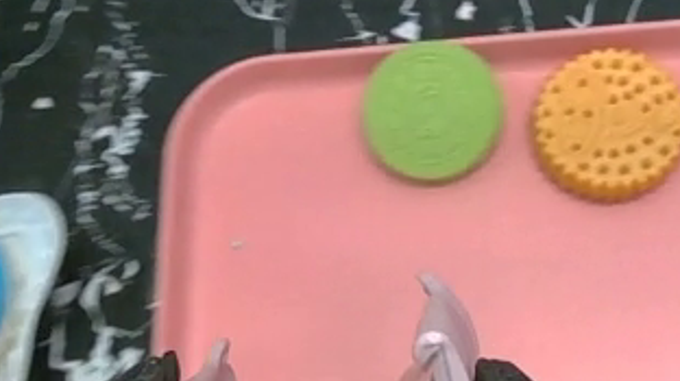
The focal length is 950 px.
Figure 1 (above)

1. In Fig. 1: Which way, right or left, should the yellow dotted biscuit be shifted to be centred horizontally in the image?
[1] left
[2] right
1
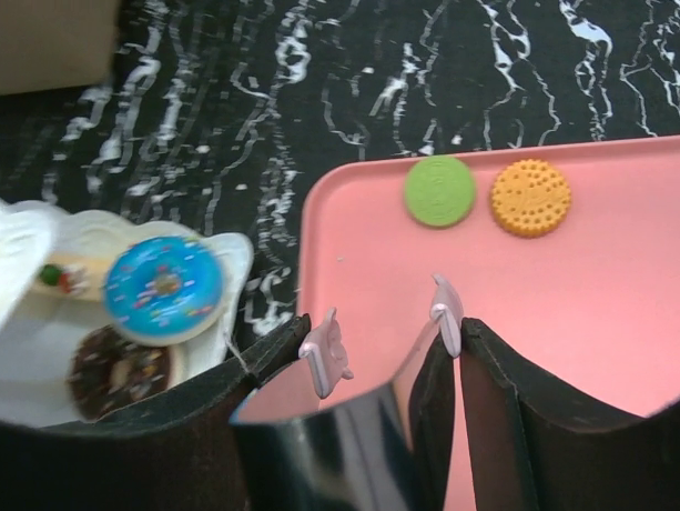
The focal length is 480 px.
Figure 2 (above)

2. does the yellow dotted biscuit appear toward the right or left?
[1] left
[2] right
2
